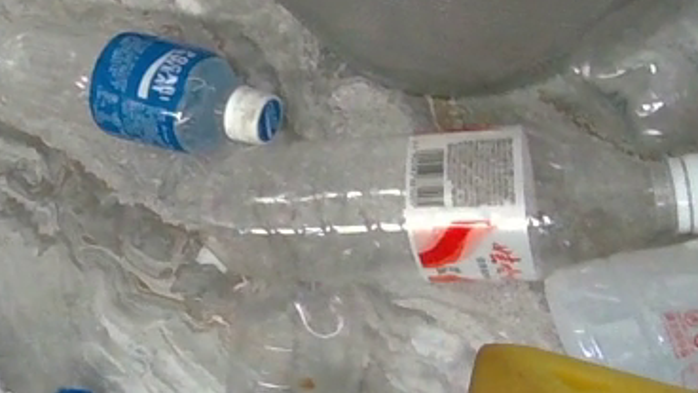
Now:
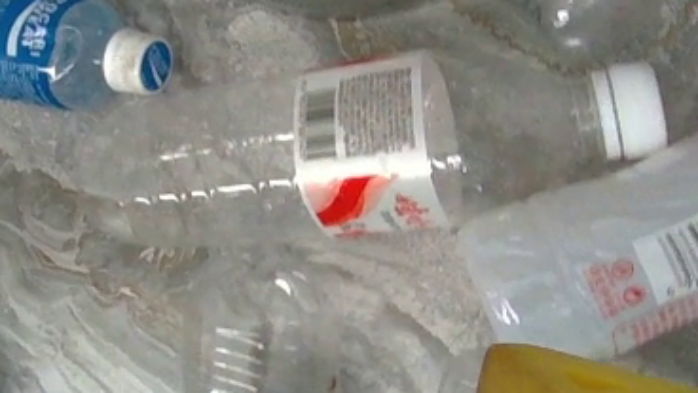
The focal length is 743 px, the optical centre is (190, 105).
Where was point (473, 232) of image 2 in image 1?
[562, 280]
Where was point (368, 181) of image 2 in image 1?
[470, 229]
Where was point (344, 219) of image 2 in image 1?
[442, 262]
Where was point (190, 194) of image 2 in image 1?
[306, 230]
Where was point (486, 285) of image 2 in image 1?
[573, 324]
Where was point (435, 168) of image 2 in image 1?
[531, 223]
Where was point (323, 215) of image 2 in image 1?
[424, 257]
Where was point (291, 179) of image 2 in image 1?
[400, 223]
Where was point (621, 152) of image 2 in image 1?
[690, 226]
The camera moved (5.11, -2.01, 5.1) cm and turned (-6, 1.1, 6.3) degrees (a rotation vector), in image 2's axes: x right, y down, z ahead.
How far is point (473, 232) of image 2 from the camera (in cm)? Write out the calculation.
Match in image 1: (562, 280)
Lens distortion: small
Corrected for the turn = (562, 280) rotated by (6, -1.1, -6.3) degrees = (551, 159)
Disparity in x = 551 - 473 = 78 px
Pixels from centre = 551 - 190 = 361 px
Depth = (focal length · move right - pixels from centre · move ahead) / disparity = (743 · 5.11 - 361 · 5.1) / 78 = (3796.73 - 1841.1) / 78 = 1955.63 / 78 = 25.1 cm
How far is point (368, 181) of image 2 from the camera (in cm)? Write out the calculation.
Match in image 1: (470, 229)
Lens distortion: small
Corrected for the turn = (470, 229) rotated by (6, -1.1, -6.3) degrees = (459, 120)
Disparity in x = 459 - 368 = 91 px
Pixels from centre = 459 - 190 = 269 px
Depth = (focal length · move right - pixels from centre · move ahead) / disparity = (743 · 5.11 - 269 · 5.1) / 91 = (3796.73 - 1371.9) / 91 = 2424.83 / 91 = 26.6 cm
